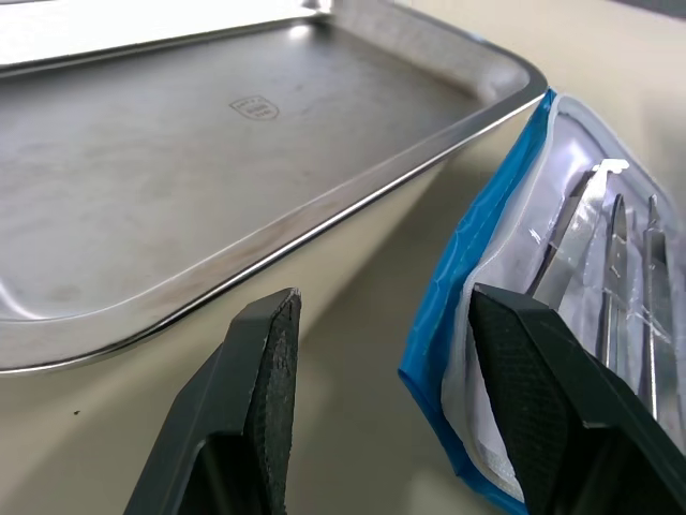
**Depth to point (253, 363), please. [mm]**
The camera is 66 millimetres from point (253, 363).

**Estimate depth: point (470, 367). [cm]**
It's about 9.1 centimetres away.

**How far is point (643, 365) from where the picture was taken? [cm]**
11.6 centimetres from the camera.

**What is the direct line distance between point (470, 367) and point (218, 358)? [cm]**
5.3 centimetres or so.

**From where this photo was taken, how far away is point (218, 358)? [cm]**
I'd estimate 6.9 centimetres.

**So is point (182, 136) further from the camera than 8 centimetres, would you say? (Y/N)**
Y.

